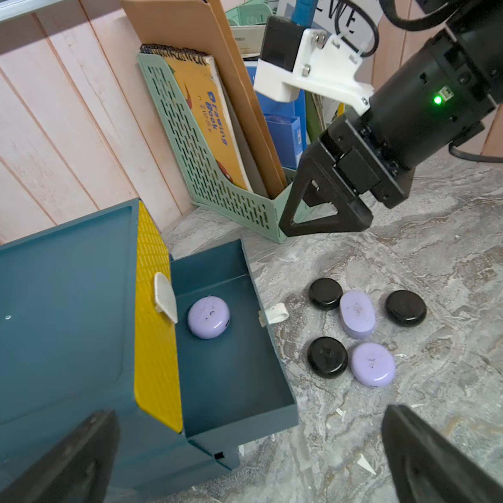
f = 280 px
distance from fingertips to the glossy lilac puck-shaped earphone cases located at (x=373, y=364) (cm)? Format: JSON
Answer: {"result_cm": 27.8}
